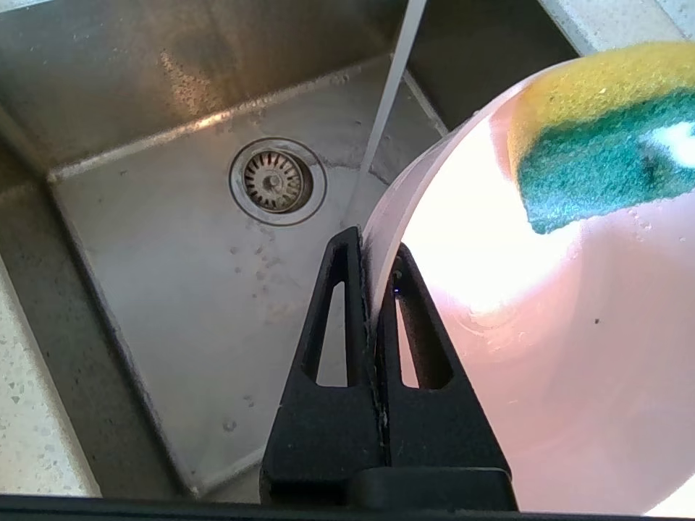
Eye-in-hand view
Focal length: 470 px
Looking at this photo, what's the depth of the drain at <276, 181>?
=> 56.0 cm
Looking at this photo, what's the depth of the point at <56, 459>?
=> 23.5 cm
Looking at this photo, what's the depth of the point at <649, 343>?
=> 16.1 cm
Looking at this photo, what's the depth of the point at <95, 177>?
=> 49.1 cm
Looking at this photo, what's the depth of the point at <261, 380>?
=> 48.0 cm
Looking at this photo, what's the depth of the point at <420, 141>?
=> 58.9 cm
